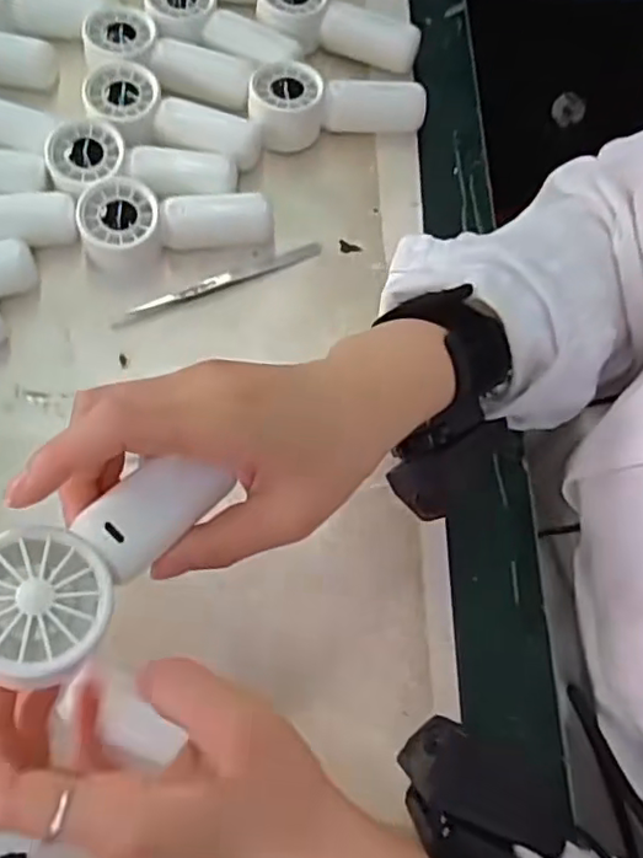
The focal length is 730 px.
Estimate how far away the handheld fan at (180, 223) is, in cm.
43.0
